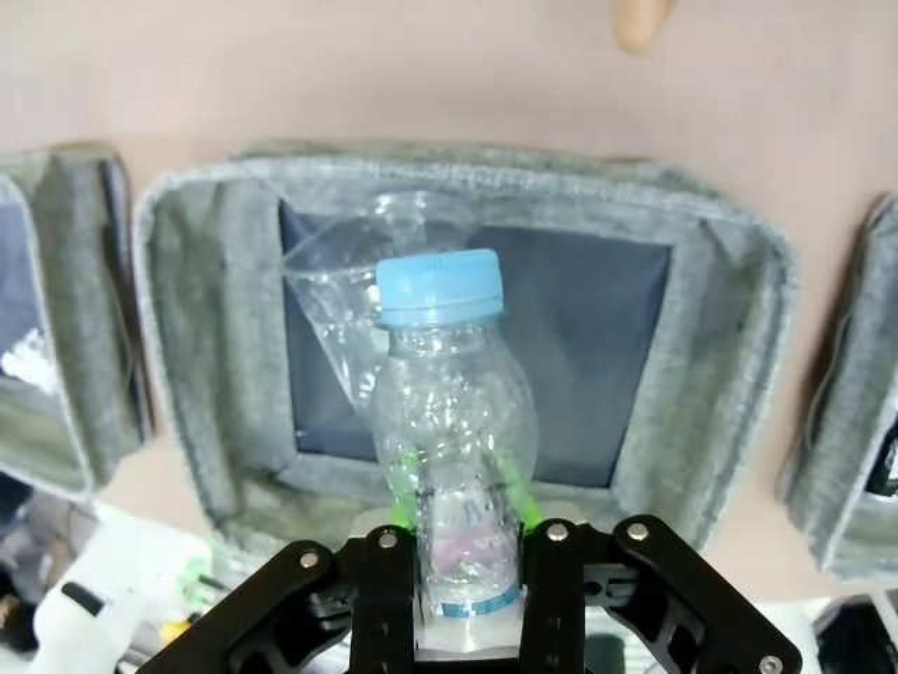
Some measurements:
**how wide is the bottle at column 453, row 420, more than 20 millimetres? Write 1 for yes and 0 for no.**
1

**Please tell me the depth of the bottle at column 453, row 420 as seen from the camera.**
It's 10.6 centimetres away.

